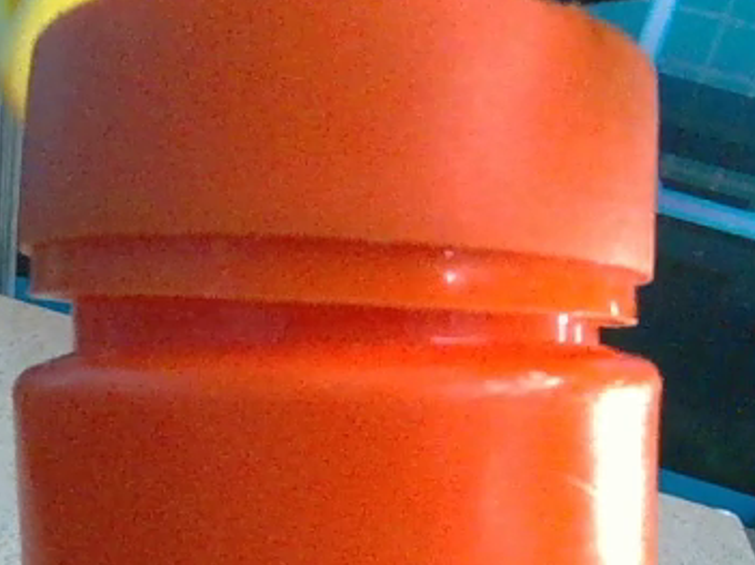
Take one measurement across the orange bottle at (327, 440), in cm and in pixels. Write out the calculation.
True span ≈ 4.4 cm
Endpoints: (20, 440), (654, 440)
Span in the image = 654 − 20 = 634 px
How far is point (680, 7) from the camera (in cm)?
58.3
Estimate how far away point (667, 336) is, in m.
0.675
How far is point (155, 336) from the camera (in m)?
0.052
